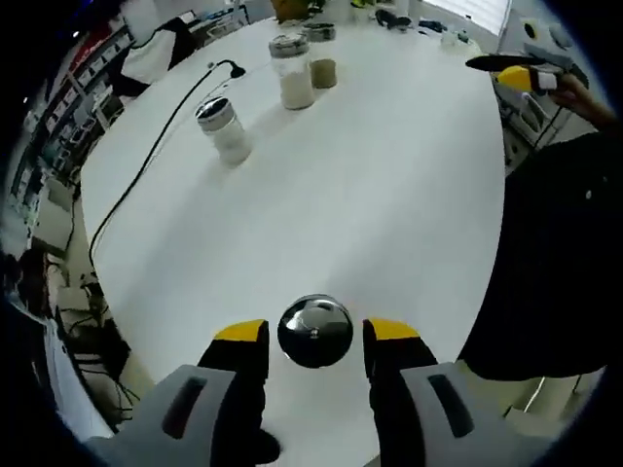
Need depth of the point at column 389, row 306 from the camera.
7.4 in
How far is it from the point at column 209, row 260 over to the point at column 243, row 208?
2.9 in
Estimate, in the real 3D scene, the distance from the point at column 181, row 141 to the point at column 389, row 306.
16.4 in
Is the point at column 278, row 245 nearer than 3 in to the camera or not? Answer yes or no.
no
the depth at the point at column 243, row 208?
9.2 in
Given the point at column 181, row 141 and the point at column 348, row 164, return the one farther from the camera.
the point at column 181, row 141
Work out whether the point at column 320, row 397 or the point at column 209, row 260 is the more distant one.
the point at column 209, row 260
